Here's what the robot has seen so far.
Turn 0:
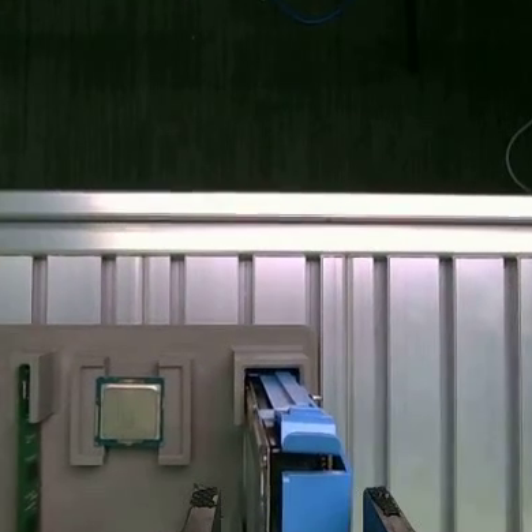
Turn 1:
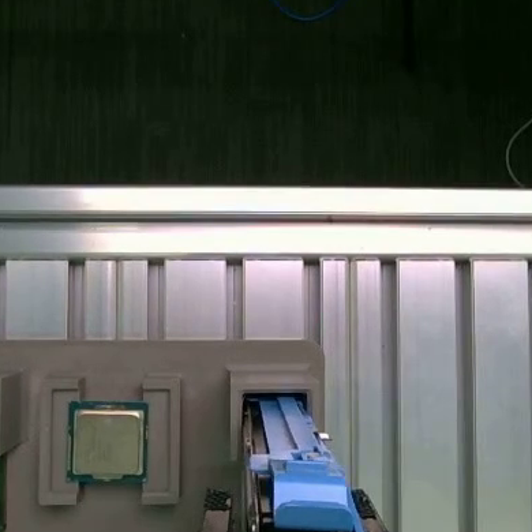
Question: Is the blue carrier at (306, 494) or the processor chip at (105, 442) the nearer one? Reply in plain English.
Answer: Depth-wise, of the blue carrier at (306, 494) and the processor chip at (105, 442), the nearer is the blue carrier.

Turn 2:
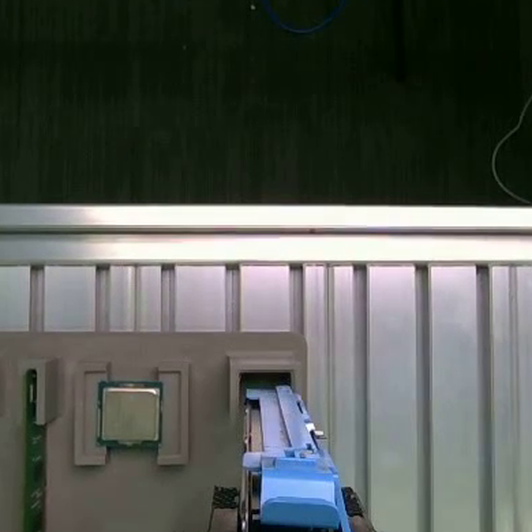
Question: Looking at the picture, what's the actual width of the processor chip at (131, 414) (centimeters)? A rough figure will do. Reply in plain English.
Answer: The processor chip at (131, 414) has a width of 4 centimetres.

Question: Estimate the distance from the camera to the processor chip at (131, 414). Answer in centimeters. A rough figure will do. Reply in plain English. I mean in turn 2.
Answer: Measured from the camera, the processor chip at (131, 414) is 31 centimetres away.

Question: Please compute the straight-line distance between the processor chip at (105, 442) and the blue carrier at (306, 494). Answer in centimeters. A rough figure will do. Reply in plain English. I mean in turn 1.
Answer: The 3D distance between the processor chip at (105, 442) and the blue carrier at (306, 494) comes to 15 centimetres.

